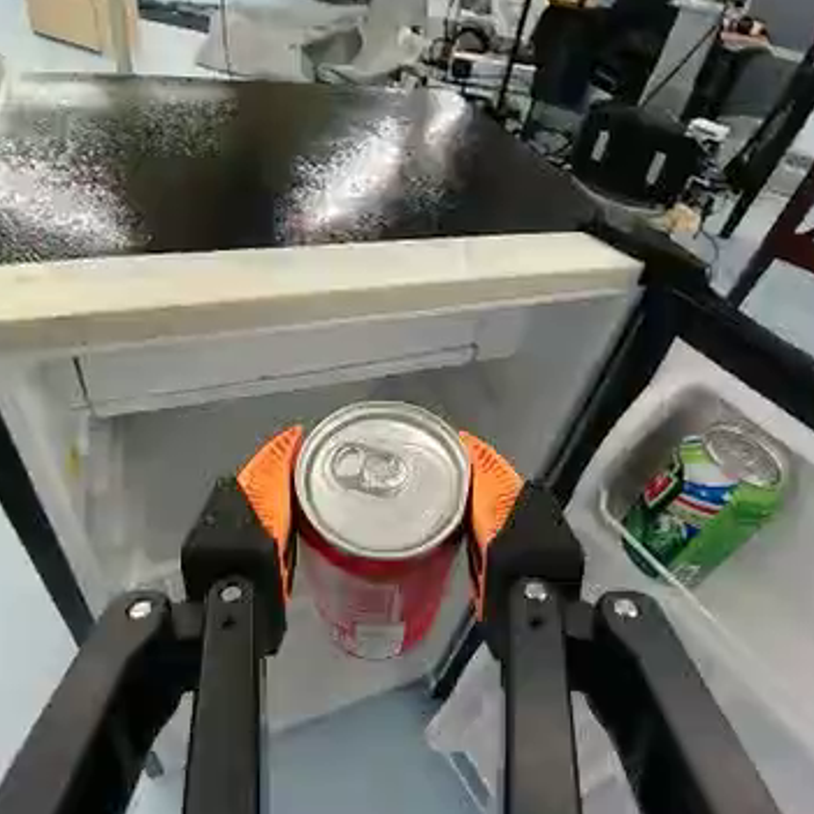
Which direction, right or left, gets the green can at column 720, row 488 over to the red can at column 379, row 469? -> left
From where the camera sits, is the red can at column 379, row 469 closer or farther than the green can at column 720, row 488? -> closer
